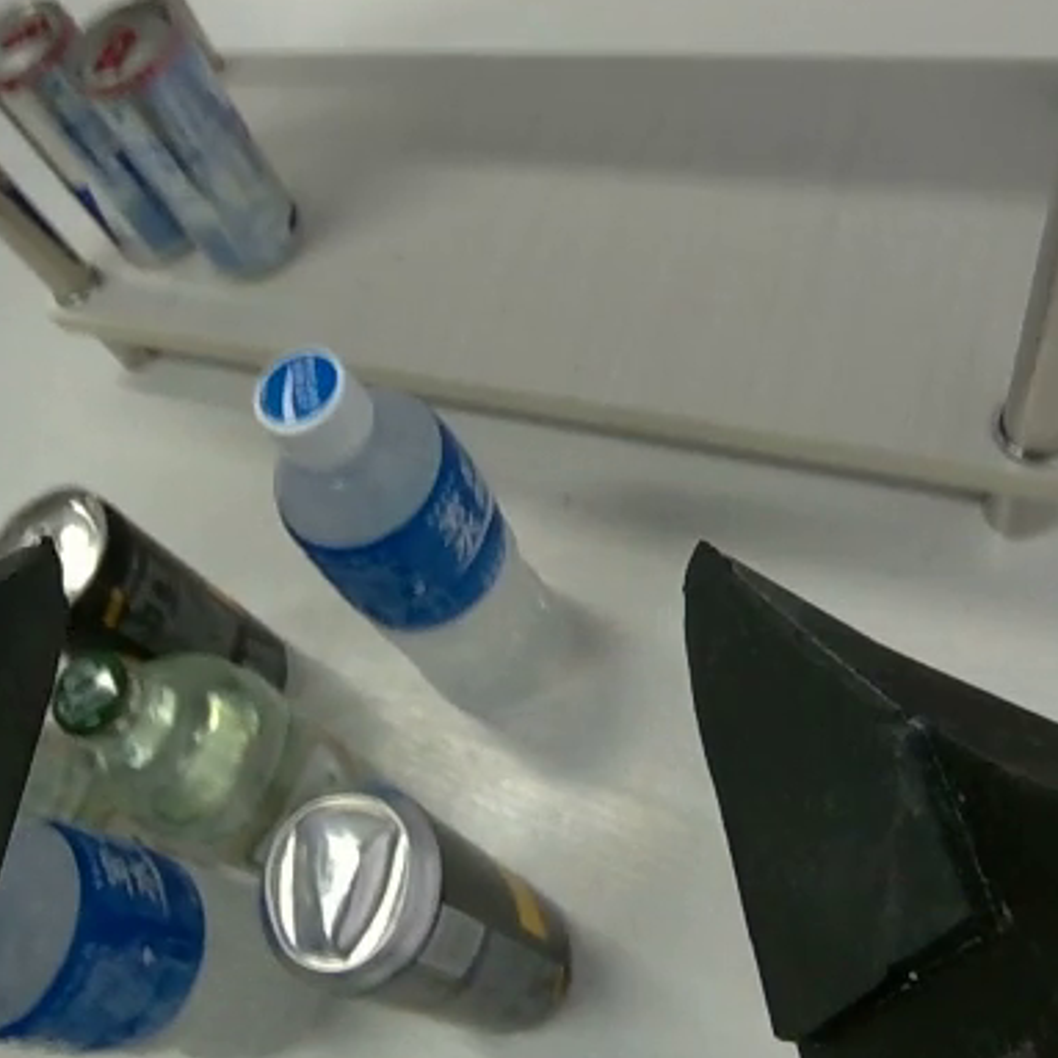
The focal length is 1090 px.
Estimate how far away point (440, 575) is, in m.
0.353
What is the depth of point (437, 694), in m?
0.471
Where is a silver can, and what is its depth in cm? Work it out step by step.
Pixel: (388, 910)
Edge pixels: (396, 1003), (442, 826)
Apparent size = sqrt((442 - 396)^2 + (1003 - 826)^2) = 183 px
True size: about 4.7 cm
Depth = focal length * true size / apparent size = 1090 * 4.7 / 183 = 28.0 cm
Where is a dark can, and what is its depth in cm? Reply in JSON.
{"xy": [142, 600], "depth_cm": 39.9}
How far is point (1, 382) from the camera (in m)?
0.668
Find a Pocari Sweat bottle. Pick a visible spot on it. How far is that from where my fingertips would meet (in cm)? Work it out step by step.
Where the fingertips would meet: at (367, 577), depth: about 14.9 cm
Pocari Sweat bottle: at (388, 504), depth: about 32.5 cm
Ahead = object depth - fingertip depth = 32.5 - 14.9 = 17.6 cm
Right of the fingertips: about 0.0 cm
Down from the fingertips: about 0.0 cm
Straight-line distance = sqrt(ahead^2 + right^2 + down^2) = sqrt(17.6^2 + 0.0^2 + 0.0^2) = 17.6 cm
